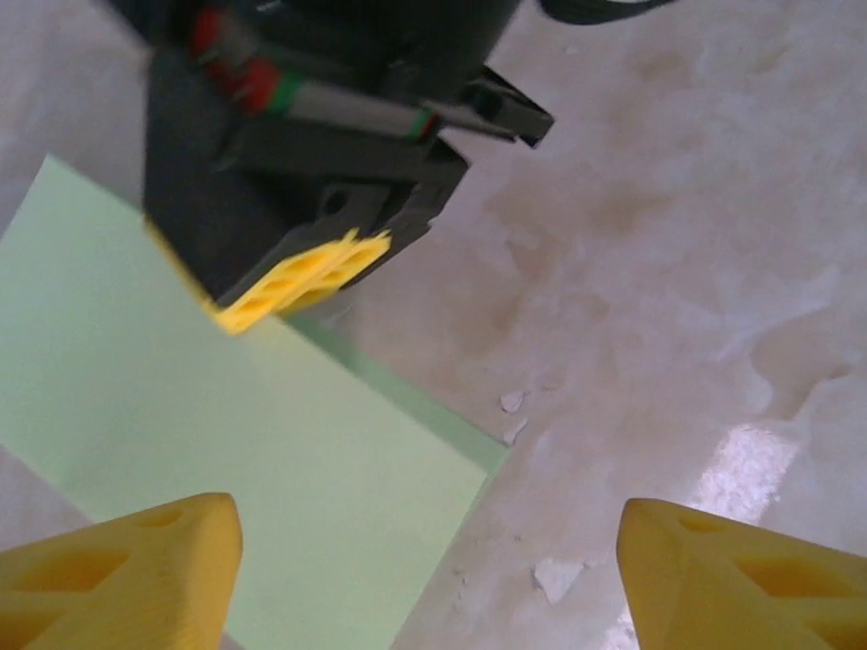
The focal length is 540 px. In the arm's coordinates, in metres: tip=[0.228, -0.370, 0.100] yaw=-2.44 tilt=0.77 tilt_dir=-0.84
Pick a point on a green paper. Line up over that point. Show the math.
Green paper: pixel (359, 450)
Going straight down, the gripper lands at: (433, 518)
Gap right in the picture ≈ -0.019 m
Gap up in the picture ≈ 0.018 m
Picture right, in the arm's axes = (cos(yaw), sin(yaw)) = (cos(-2.44), sin(-2.44)) = (-0.764, -0.645)
Picture up, in the arm's axes = (-sin(yaw), cos(yaw)) = (0.645, -0.764)
Move = gap right × picture right + gap up × picture up = -0.019 × (-0.764, -0.645) + 0.018 × (0.645, -0.764) = (0.026, -0.001) m
Goal = tip + move = (0.228, -0.370) + (0.026, -0.001) = (0.254, -0.371) m
Length of the move = √(0.026² + (-0.001)²) = 0.026 m
Lined up already (within 0.02 m)? 0.026 ≥ 0.02, so no
